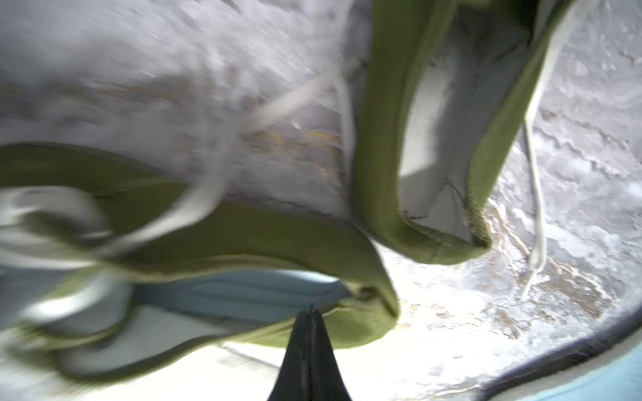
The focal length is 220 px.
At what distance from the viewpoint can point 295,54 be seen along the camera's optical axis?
149 mm

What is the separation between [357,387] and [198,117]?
23.1 centimetres

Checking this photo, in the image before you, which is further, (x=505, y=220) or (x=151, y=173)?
(x=505, y=220)

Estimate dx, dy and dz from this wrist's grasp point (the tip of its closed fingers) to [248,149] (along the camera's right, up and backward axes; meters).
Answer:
(-0.044, 0.081, -0.062)

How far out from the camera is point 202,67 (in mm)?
149

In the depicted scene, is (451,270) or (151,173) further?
(451,270)

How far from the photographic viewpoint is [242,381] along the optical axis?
0.181 m

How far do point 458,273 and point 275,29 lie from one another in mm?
212

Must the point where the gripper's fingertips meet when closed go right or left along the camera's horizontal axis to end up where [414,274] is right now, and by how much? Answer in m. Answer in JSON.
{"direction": "right", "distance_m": 0.080}

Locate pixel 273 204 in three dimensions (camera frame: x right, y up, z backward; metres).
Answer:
(-0.027, -0.005, -0.163)

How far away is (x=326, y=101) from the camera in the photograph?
0.154 metres

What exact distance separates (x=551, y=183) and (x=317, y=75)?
0.188 meters

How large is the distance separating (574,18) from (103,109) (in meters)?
0.323

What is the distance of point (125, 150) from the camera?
0.503ft

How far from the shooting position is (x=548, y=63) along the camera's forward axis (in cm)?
15.5

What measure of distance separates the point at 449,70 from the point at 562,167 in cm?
10.9

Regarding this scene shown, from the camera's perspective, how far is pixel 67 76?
14.6 cm

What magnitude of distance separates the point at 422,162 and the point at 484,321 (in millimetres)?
134

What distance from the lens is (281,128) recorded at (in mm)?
156

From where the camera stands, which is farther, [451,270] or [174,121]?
[451,270]

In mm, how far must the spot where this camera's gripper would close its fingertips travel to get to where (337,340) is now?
85

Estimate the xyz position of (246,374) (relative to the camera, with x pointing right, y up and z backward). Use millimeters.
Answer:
(-52, -133, -180)

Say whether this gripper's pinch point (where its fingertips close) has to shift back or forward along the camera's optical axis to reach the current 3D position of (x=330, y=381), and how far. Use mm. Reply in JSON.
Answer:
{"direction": "back", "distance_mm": 35}

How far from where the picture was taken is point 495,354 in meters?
0.187

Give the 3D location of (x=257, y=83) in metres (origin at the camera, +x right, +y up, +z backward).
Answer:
(-0.036, 0.071, -0.151)
